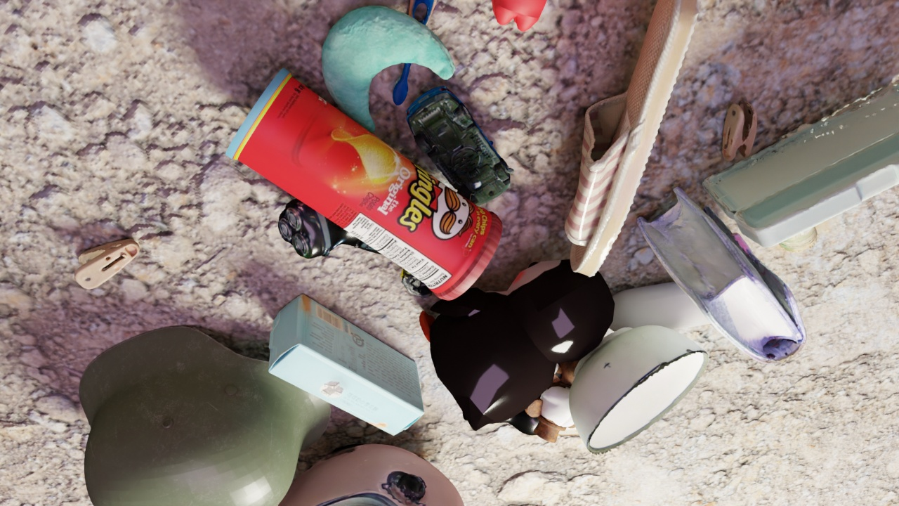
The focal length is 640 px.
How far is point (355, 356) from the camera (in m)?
0.652
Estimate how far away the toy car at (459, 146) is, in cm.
55.8
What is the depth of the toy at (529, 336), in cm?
64.2
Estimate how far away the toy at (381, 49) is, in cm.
50.4
